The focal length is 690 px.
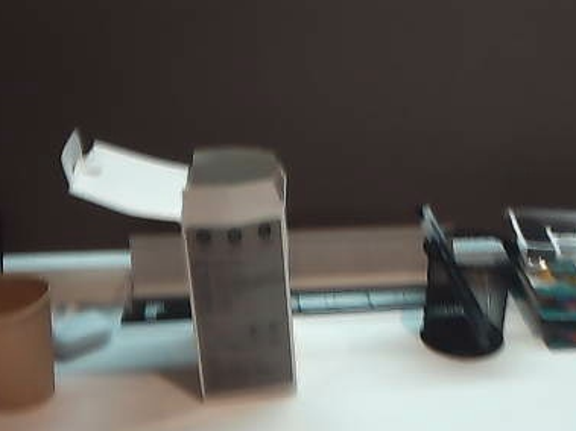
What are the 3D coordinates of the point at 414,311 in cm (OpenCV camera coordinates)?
(13.5, 10.4, 72.7)

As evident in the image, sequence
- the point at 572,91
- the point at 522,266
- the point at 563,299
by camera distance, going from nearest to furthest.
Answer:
1. the point at 563,299
2. the point at 522,266
3. the point at 572,91

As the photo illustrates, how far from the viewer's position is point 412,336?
2.228 ft

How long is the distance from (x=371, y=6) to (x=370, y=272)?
29.9 cm

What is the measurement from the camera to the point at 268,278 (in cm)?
55.5

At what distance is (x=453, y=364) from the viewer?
0.629 metres

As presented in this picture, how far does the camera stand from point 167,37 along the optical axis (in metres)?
0.737

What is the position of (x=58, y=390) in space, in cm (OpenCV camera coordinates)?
(-19.7, 15.2, 61.7)

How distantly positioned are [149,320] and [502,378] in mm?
359

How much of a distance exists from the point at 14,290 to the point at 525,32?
57.3cm

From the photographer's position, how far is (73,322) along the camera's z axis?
69.4 centimetres

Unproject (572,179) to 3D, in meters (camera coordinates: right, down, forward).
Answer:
(0.348, -0.045, 0.820)

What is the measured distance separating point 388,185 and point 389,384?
0.927 feet

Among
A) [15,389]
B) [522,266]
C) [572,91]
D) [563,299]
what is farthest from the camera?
[572,91]

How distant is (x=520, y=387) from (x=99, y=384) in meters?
0.372

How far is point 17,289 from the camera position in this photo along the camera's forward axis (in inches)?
24.26

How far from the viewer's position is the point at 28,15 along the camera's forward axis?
72.5 centimetres

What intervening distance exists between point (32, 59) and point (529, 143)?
0.547m

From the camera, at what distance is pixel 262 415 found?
22.43 inches

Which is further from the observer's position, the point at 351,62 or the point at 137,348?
the point at 351,62

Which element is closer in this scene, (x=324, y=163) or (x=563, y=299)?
(x=563, y=299)

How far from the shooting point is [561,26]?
0.746 m
